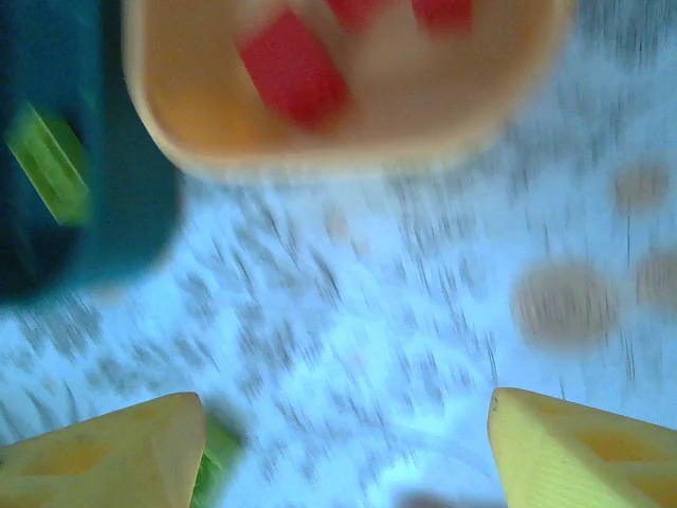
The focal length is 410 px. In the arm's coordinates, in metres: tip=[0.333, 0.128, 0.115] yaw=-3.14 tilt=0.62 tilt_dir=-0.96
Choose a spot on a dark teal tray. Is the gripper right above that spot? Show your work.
Dark teal tray: at (59, 44)
Where the gripper would land: (428, 342)
Offset right in the image ≈ -0.238 m
Offset up in the image ≈ 0.189 m
Image right, in the arm's axes = (cos(yaw), sin(yaw)) = (cos(-3.14), sin(-3.14)) = (-1.000, -0.002)
Image up, in the arm's axes = (-sin(yaw), cos(yaw)) = (0.002, -1.000)
Move = offset right × image right + offset up × image up = -0.238 × (-1.000, -0.002) + 0.189 × (0.002, -1.000) = (0.238, -0.189) m
Target = tip + move = (0.333, 0.128) + (0.238, -0.189) = (0.571, -0.061) m
Distance to move = √(0.238² + (-0.189)²) = 0.304 m
Lined up (within 0.02 m)? 0.304 ≥ 0.02, so no
